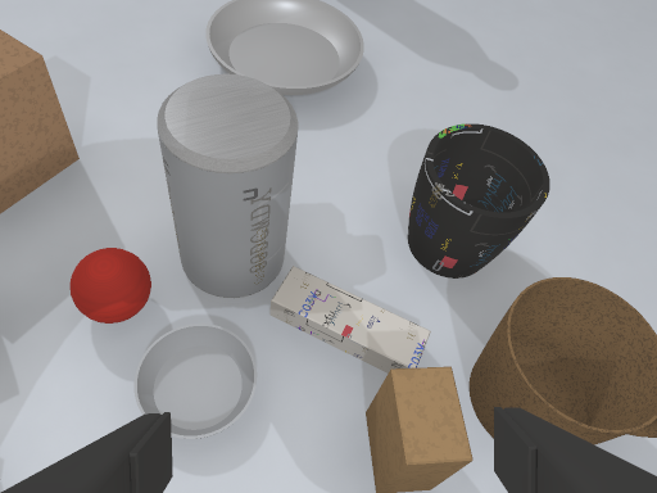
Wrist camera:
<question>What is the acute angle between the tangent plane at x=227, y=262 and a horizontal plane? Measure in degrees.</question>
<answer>90</answer>
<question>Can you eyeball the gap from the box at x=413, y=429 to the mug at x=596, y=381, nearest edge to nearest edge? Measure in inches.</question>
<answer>1.1</answer>
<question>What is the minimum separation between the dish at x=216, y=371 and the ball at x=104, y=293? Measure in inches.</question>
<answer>0.8</answer>
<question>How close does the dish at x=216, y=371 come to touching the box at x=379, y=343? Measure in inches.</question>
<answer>1.1</answer>
